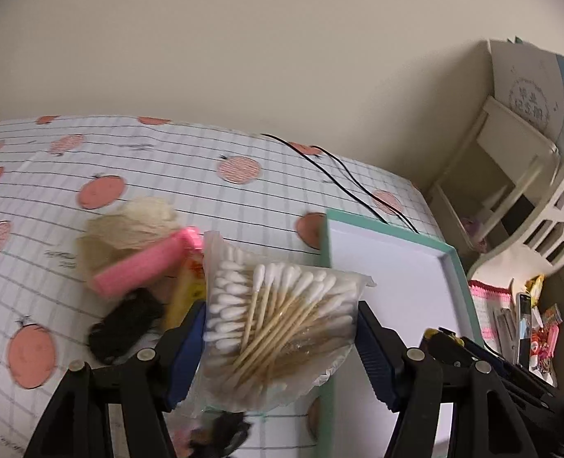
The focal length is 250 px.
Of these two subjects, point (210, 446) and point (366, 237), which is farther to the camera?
point (366, 237)

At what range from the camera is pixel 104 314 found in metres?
0.173

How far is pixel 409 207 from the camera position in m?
0.435

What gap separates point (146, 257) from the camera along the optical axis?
7.07 inches

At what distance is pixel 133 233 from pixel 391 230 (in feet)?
1.013

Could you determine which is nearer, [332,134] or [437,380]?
[437,380]

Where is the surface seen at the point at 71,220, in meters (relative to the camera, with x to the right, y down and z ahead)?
(-0.246, -0.013, 0.219)

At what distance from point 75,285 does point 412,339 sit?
0.362 meters

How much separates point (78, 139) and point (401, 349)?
0.505 metres

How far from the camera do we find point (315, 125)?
470 mm

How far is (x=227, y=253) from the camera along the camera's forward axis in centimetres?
12.4

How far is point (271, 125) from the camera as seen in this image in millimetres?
468

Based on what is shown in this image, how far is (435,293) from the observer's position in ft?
0.979

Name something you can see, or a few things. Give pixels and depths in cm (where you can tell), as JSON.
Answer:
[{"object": "pink roller", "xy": [140, 265], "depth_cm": 17.2}, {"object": "patterned tablecloth", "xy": [33, 188]}, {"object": "yellow packet", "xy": [189, 290], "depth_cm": 17.7}, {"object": "cream wad", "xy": [131, 220], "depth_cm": 19.6}]

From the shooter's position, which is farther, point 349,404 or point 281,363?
point 349,404

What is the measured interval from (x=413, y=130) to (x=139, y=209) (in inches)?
20.88

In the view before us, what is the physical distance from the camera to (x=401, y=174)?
0.549 m

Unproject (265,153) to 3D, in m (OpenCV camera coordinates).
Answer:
(-0.028, -0.126, 0.407)
